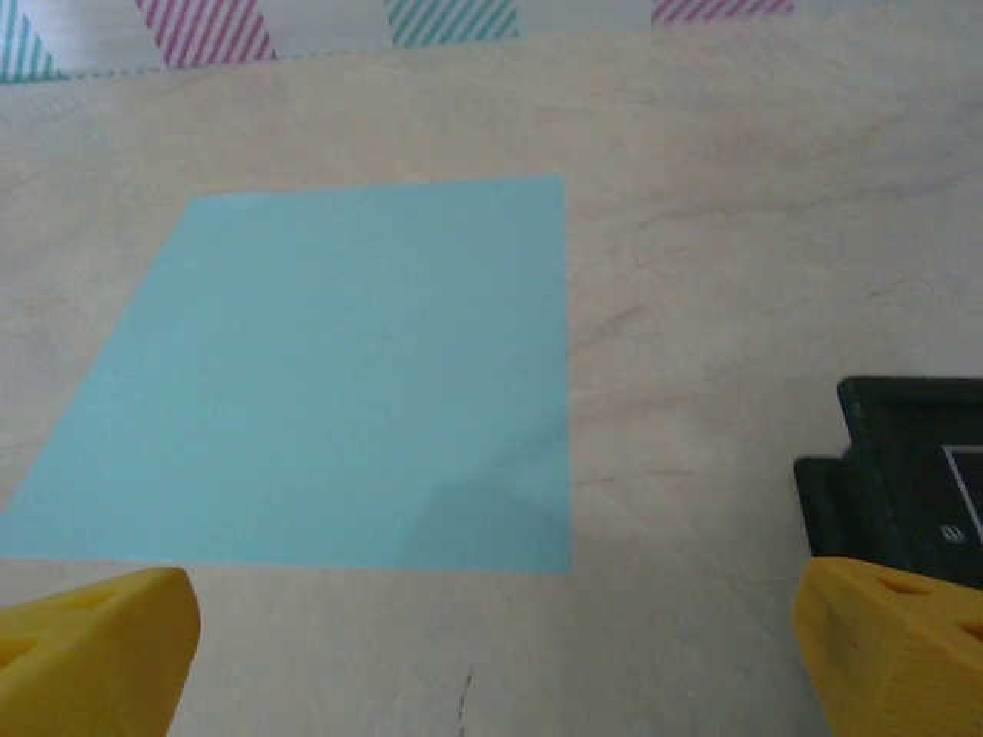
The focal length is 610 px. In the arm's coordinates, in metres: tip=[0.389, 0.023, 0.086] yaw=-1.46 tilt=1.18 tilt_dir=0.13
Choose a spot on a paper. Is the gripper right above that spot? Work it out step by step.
Paper: at (326, 384)
Where the gripper would land: (514, 712)
Error right in the image ≈ -0.065 m
Error up in the image ≈ 0.108 m
Image right, in the arm's axes = (cos(yaw), sin(yaw)) = (cos(-1.46), sin(-1.46)) = (0.111, -0.994)
Image up, in the arm's axes = (-sin(yaw), cos(yaw)) = (0.994, 0.111)
Move = error right × image right + error up × image up = -0.065 × (0.111, -0.994) + 0.108 × (0.994, 0.111) = (0.100, 0.077) m
Target = tip + move = (0.389, 0.023) + (0.100, 0.077) = (0.489, 0.100) m
Length of the move = √(0.100² + 0.077²) = 0.126 m
Lined up (within 0.02 m)? 0.126 ≥ 0.02, so no
